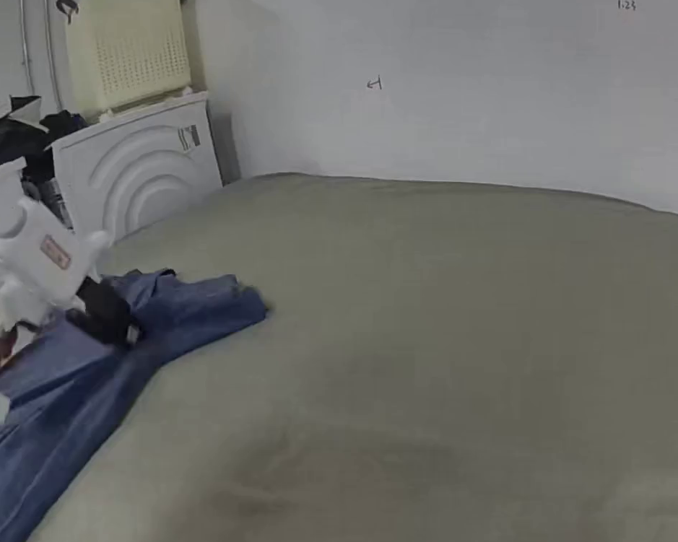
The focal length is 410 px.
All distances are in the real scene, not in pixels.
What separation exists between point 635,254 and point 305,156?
1.072 metres

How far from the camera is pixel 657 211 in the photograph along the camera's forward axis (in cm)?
70.2

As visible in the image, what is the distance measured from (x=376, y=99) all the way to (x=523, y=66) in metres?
0.415

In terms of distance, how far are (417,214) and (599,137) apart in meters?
0.481

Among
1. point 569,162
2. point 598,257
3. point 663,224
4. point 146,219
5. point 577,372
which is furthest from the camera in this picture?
point 146,219

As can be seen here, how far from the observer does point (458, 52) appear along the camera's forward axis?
3.053 feet

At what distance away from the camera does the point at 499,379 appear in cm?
31.2

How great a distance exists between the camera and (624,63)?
695mm

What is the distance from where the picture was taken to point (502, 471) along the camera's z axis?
0.756 ft

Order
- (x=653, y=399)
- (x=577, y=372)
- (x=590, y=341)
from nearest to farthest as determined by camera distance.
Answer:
(x=653, y=399)
(x=577, y=372)
(x=590, y=341)

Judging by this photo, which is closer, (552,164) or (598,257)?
(598,257)

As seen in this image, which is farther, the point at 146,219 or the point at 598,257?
the point at 146,219

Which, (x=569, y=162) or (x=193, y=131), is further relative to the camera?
(x=193, y=131)

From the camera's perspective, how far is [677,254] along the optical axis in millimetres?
488

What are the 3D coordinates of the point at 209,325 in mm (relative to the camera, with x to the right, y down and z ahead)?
(-153, 57, 469)

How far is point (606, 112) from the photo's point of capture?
0.762 metres

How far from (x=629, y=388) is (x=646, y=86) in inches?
30.77

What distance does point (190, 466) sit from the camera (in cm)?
29.8

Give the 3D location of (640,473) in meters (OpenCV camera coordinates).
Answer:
(0.199, 0.128, 0.196)

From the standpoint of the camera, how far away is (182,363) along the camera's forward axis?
0.439 metres

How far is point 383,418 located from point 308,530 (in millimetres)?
106

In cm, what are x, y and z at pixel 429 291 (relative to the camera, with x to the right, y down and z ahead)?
(10.4, 2.3, 47.0)

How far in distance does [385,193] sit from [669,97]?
680mm
